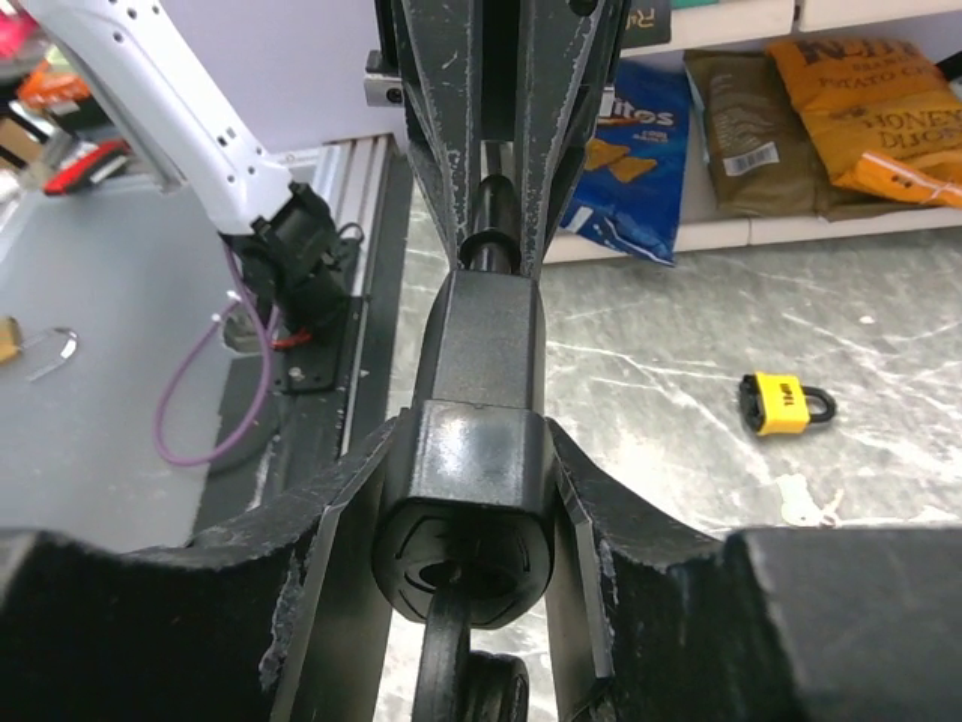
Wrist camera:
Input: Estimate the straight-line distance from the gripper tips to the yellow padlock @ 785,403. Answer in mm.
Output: 382 mm.
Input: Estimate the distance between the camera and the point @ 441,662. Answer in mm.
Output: 81 mm.
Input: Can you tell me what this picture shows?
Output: A gripper holds a black object above a grey marbled surface with a yellow and black padlock on it, with snack bags on a shelf behind and a metal rail and purple cable to the left.
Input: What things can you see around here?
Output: I can see snack bags on a shelf, padlocks, a purple cable, a white perforated arm, a metal rail and a black object between the gripper's jaws.
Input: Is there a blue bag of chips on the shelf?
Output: Yes, a blue bag with chips pictured on it is on the shelf.
